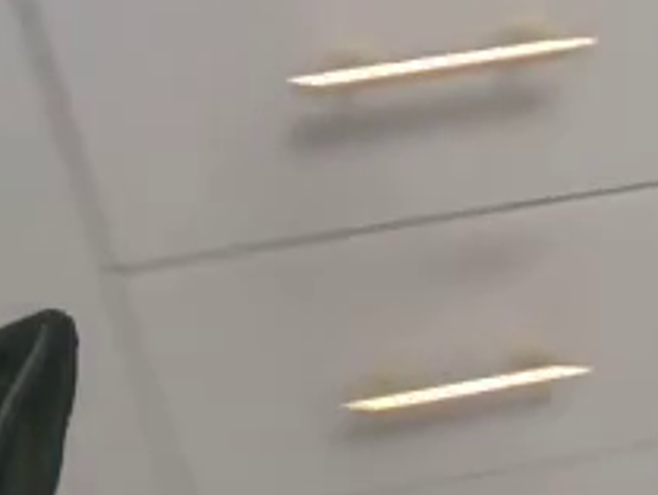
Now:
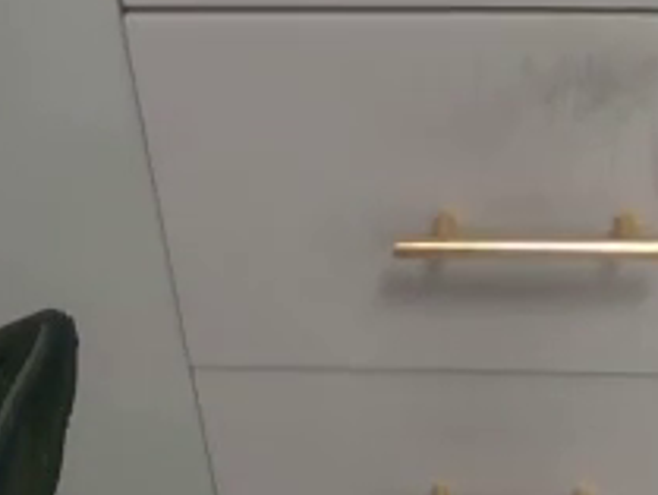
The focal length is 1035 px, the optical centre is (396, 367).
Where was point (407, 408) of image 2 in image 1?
out of view
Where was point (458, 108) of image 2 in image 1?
[389, 295]
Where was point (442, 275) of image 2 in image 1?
[388, 417]
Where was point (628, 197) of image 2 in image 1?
[529, 334]
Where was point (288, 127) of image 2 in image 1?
[257, 331]
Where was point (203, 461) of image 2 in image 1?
out of view
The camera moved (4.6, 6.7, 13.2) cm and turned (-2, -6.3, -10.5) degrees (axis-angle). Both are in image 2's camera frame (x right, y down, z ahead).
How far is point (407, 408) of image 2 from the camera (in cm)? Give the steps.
In image 1: out of view, so can't triangulate
Depth by eye ~ 64.7 cm
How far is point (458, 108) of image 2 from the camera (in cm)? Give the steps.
In image 1: (389, 295)
Lens distortion: small
With the camera's turn undone = (389, 295) rotated by (2, 6.3, 10.5) degrees = (519, 269)
Parallax in y = 269 - 108 = 161 px
Pixels from centre = 269 - 367 = -98 px
Depth = (focal length * move down - pixels from centre * move ahead) / parallax = (1035 * 6.7 - (-98) * 13.2) / 161 = (6934.5 - (-1293.6)) / 161 = 8228.1 / 161 = 51.1 cm
